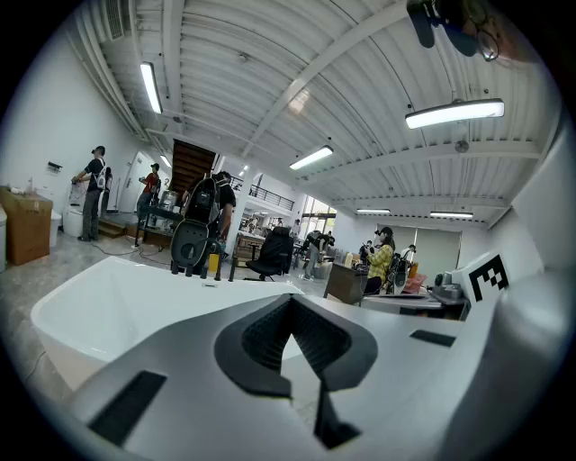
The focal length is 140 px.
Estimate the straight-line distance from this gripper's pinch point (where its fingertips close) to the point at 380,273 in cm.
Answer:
203.9

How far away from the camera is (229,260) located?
10.092 ft

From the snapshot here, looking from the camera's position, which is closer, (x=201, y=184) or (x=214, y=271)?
(x=201, y=184)

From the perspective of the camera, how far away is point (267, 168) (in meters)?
3.550

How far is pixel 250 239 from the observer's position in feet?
10.157

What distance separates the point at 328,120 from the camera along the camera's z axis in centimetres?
166.4

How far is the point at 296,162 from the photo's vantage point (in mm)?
2582

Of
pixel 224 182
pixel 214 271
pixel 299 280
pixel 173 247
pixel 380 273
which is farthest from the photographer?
pixel 299 280

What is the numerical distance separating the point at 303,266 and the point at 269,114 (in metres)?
4.133

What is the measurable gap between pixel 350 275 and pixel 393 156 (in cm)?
212.5

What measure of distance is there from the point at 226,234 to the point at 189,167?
2241mm

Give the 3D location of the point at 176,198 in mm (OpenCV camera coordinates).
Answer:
(-3032, -829, 3052)

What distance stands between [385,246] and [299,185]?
297.9 centimetres

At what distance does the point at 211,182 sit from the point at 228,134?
2.182 metres

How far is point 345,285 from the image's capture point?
197.9cm

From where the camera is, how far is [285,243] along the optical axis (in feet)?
7.550

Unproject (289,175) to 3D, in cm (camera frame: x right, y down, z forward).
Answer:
(3.2, -160.4, 388.3)

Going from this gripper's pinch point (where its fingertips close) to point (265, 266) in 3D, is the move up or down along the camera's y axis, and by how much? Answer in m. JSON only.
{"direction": "down", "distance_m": 0.532}

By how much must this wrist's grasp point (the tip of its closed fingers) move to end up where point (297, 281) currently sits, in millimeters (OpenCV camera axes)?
(209, 1190, 2979)

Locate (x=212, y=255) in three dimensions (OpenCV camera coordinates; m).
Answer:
(-1.365, 0.478, 2.257)

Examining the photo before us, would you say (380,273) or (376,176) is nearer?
(380,273)

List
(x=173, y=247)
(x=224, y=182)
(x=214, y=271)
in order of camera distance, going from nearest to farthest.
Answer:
1. (x=173, y=247)
2. (x=224, y=182)
3. (x=214, y=271)

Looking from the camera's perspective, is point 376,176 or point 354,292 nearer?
point 354,292

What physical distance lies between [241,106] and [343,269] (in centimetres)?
314.1

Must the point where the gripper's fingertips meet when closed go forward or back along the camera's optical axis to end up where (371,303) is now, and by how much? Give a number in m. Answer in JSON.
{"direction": "forward", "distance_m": 0.033}

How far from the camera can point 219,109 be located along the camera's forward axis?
5.807 feet

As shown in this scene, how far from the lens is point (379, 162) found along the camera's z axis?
2044 mm
